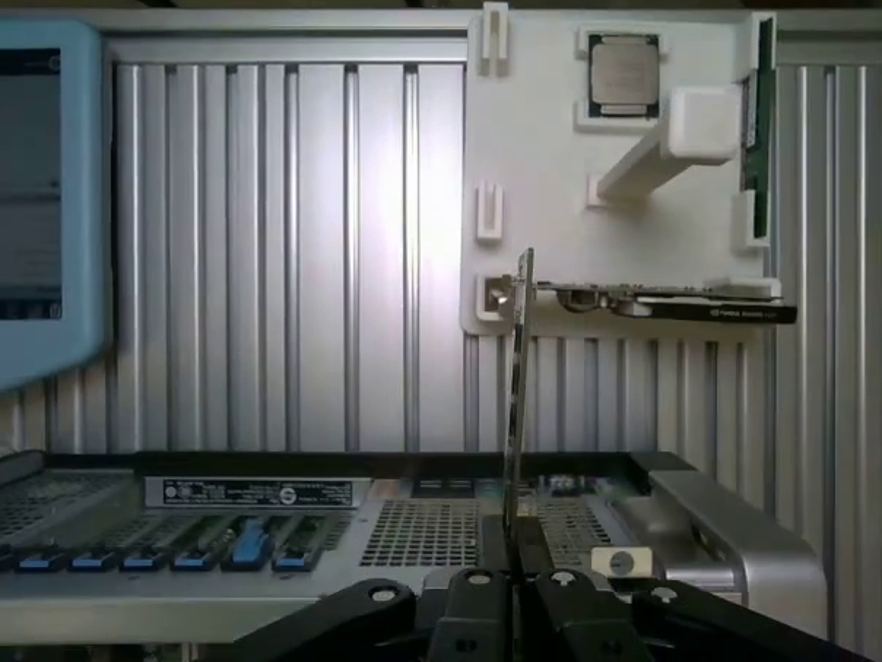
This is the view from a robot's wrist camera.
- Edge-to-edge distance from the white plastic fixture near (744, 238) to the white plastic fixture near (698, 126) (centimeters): 6
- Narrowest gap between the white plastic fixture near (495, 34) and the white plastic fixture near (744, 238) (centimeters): 16
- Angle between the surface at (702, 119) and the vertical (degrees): 87
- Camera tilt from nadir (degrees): 2
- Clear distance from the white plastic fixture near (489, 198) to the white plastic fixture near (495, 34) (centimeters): 7
